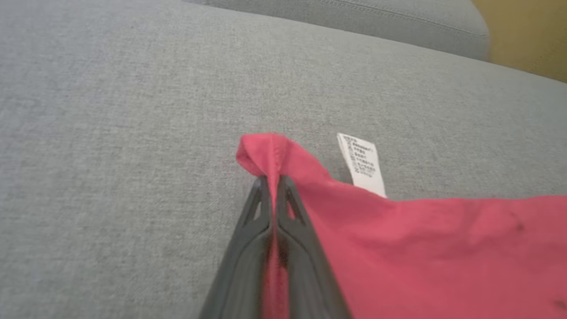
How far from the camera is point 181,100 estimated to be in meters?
0.15

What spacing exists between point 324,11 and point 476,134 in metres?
0.30

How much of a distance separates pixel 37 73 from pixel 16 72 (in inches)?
0.43

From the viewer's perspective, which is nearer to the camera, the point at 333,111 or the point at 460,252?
the point at 460,252

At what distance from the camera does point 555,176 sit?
7.64 inches

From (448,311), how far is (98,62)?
21.9 centimetres

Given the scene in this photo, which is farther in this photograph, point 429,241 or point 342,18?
point 342,18

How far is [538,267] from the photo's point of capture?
0.14 meters

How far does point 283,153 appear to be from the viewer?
11.1cm

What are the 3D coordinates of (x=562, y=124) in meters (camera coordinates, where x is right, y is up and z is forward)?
(0.255, 0.032, 0.252)

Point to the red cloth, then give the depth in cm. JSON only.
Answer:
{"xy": [453, 262], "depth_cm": 13.1}

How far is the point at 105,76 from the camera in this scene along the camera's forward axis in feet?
0.49

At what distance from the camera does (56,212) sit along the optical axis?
0.336ft

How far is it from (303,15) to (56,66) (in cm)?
34.4

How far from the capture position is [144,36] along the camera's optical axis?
184 mm

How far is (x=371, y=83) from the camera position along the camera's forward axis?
21.0 cm

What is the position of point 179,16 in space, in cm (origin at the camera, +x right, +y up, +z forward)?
(-8.2, 11.3, 21.3)

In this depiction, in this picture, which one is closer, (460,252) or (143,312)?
(143,312)
